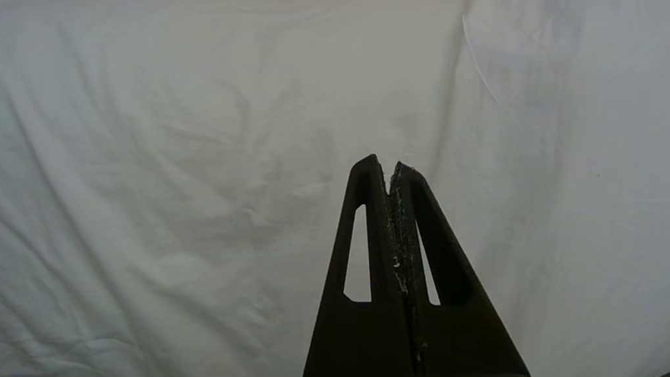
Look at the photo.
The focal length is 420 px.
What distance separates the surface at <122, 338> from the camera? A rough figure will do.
It's roughly 36 centimeters from the lens.
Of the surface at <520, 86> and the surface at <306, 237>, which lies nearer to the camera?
The surface at <520, 86>, I think.
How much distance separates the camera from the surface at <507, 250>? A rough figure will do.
Maybe 28 centimeters.
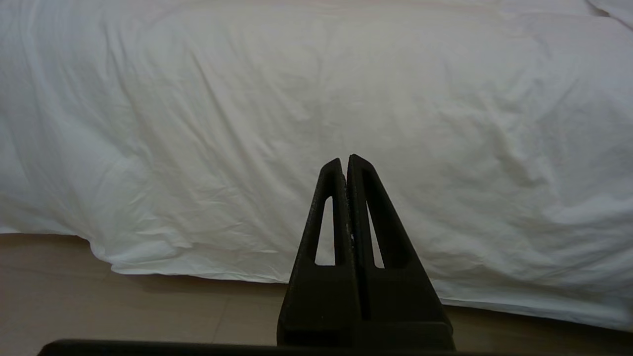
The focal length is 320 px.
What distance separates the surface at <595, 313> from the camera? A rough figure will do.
It's roughly 53 centimeters from the lens.
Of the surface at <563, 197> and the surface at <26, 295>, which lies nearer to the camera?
The surface at <563, 197>, I think.
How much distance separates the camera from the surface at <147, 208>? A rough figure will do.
Maybe 57 centimeters.
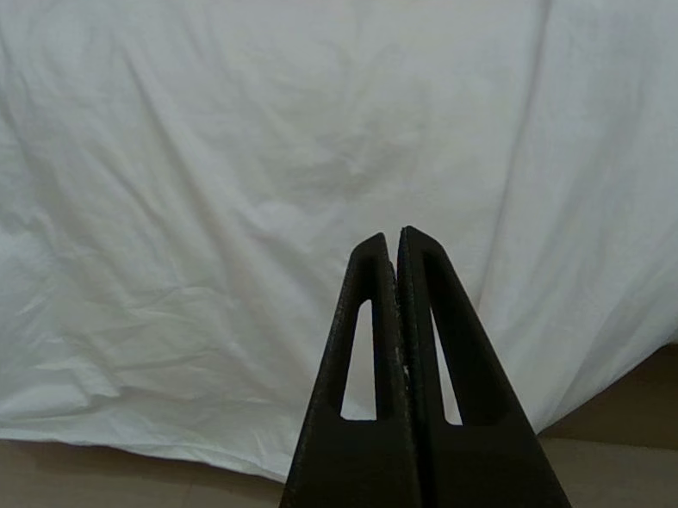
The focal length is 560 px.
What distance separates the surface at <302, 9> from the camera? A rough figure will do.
It's roughly 51 centimeters from the lens.
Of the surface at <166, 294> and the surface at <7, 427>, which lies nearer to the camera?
The surface at <166, 294>, I think.
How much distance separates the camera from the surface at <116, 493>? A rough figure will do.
Maybe 74 centimeters.
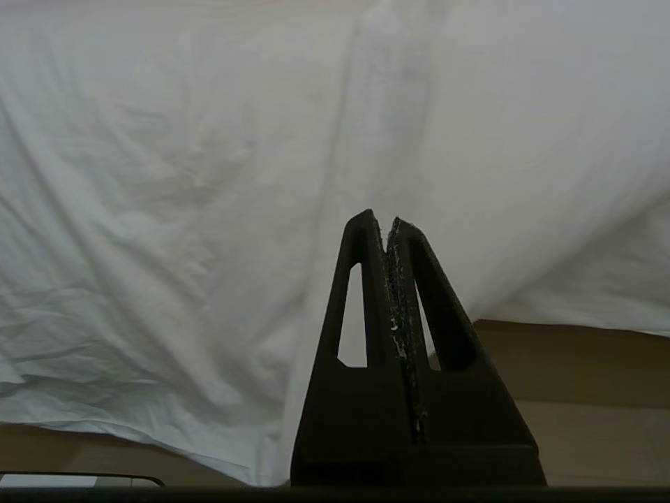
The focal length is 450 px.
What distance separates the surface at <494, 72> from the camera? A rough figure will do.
It's roughly 37 centimeters from the lens.
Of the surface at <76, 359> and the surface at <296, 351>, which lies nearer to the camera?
The surface at <296, 351>, I think.
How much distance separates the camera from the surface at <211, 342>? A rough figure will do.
Maybe 48 centimeters.
